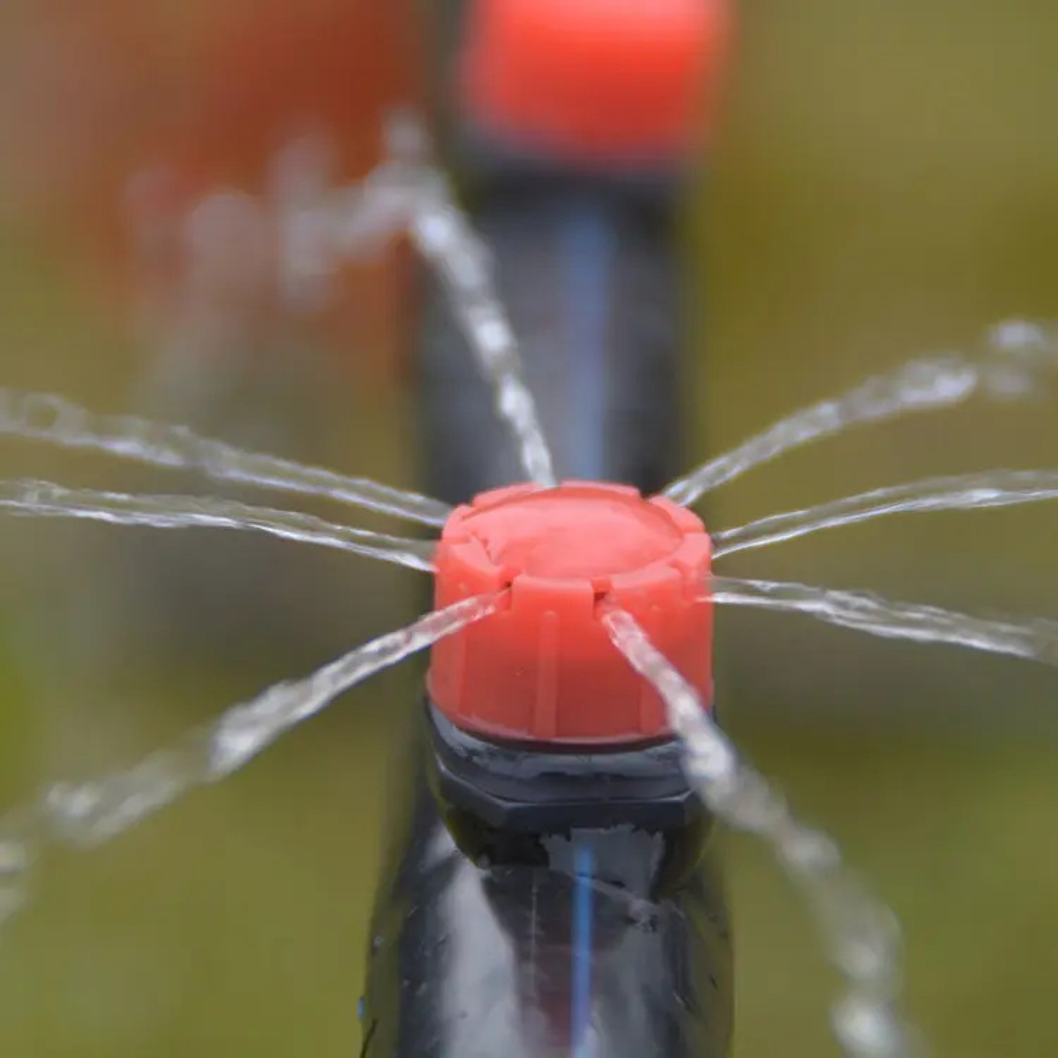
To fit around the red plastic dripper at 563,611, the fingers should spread 0.016 metres.
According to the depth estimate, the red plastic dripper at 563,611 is 0.101 metres from the camera.
